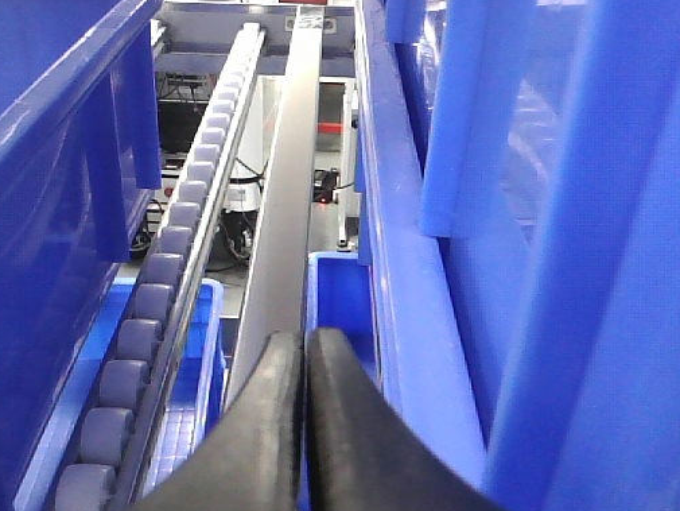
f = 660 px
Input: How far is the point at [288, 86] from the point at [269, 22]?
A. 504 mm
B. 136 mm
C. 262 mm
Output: C
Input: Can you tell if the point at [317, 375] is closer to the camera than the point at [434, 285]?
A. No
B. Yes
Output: B
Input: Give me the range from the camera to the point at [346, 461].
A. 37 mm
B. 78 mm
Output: B
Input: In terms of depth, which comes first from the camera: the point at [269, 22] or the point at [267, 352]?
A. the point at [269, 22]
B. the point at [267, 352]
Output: B
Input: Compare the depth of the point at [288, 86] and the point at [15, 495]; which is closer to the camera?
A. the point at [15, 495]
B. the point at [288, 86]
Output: A
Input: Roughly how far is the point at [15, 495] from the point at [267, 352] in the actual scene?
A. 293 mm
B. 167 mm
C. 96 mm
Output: A
